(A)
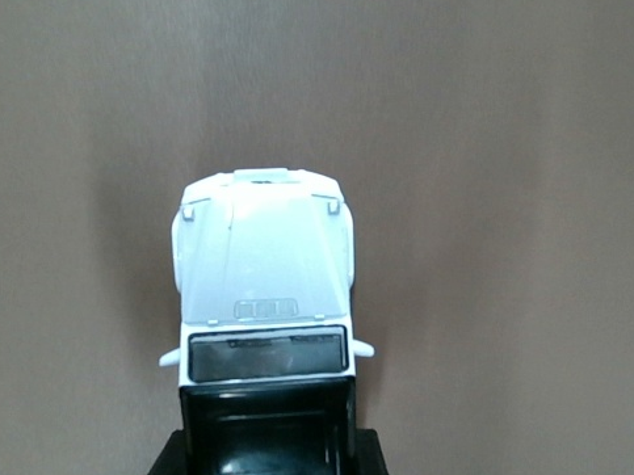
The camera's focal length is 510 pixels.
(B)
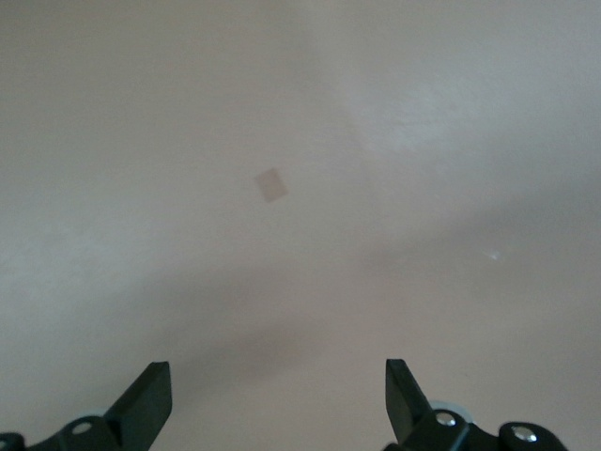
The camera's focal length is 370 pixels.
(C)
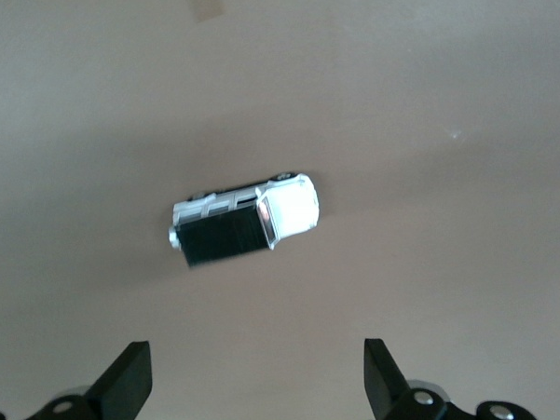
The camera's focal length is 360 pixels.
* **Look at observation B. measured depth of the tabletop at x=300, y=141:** 366 mm
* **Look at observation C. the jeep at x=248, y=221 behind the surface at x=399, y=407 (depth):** 196 mm
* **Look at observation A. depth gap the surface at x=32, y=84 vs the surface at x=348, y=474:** 29 mm
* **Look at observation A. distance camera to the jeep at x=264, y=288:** 135 mm
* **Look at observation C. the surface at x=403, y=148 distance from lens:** 331 mm
